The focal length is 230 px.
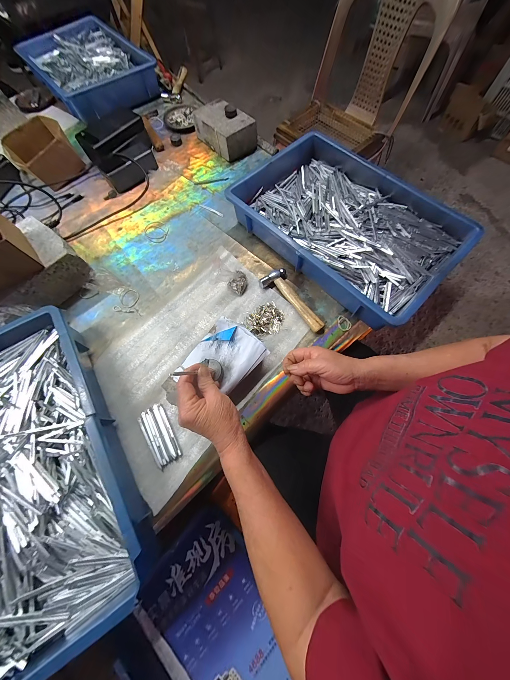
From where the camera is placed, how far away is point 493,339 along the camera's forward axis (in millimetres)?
296

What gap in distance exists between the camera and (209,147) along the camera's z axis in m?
0.615

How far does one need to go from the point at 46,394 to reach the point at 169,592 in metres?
0.506

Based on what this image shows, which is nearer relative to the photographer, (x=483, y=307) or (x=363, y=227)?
(x=363, y=227)

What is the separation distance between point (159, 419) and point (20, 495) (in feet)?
0.589

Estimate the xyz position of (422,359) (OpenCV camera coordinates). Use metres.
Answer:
(0.232, 0.025, 0.315)

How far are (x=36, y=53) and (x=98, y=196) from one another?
0.614 m

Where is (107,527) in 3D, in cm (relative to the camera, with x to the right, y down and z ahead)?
(-19.2, 24.3, 31.8)

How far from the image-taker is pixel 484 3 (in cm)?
86.8

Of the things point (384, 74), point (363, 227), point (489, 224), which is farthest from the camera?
point (489, 224)

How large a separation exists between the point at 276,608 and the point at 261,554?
39mm

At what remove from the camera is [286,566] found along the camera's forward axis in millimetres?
239

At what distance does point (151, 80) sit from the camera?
2.139ft

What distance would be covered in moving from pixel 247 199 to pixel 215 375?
406mm

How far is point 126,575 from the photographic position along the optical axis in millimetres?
299

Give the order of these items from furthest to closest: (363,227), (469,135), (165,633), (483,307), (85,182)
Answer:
(469,135)
(483,307)
(85,182)
(165,633)
(363,227)

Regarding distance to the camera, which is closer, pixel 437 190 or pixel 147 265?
pixel 147 265

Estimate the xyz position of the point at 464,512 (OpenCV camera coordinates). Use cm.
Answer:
(14.6, 11.9, 16.2)

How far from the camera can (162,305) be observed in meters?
0.463

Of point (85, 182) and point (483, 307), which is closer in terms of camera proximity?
point (85, 182)

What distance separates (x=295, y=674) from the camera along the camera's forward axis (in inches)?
8.23

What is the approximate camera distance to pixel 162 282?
0.489 m

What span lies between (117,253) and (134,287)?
0.102 metres
